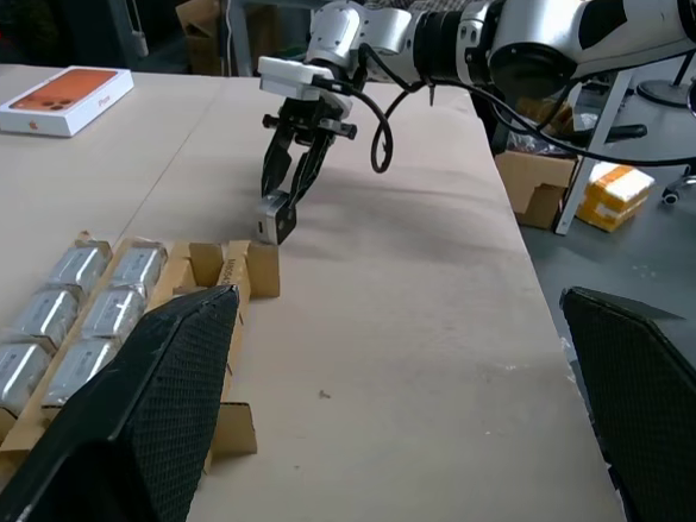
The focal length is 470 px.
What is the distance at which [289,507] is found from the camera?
10.11 inches

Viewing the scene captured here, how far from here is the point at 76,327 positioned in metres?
0.30

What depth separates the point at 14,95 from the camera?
657 mm

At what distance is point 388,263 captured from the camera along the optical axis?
1.368 feet

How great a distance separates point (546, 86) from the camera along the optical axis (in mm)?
360

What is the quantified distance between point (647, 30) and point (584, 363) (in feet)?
1.02

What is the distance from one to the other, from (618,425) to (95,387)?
8.2 cm

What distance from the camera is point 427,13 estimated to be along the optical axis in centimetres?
40.5

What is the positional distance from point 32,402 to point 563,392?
1.074 ft

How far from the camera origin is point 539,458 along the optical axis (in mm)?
282

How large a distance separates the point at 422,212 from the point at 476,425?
0.24 metres

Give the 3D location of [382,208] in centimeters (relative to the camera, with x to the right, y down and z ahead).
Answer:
(3.5, -5.3, 48.0)

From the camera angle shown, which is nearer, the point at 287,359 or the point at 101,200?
the point at 287,359

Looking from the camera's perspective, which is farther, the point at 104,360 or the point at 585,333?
the point at 104,360

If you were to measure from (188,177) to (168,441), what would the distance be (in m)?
0.49

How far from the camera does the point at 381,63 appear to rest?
42.0 centimetres

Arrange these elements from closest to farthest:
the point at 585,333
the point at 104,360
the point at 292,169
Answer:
the point at 585,333
the point at 104,360
the point at 292,169

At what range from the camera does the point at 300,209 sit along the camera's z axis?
47.4 cm

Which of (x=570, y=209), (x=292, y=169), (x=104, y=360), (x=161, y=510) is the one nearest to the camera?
(x=161, y=510)

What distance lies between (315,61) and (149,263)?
224mm

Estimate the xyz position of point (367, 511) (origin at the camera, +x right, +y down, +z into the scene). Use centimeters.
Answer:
(1.1, 13.9, 25.6)

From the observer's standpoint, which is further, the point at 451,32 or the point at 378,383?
the point at 451,32

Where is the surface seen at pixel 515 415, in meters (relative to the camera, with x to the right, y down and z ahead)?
(0.110, 0.102, 0.305)
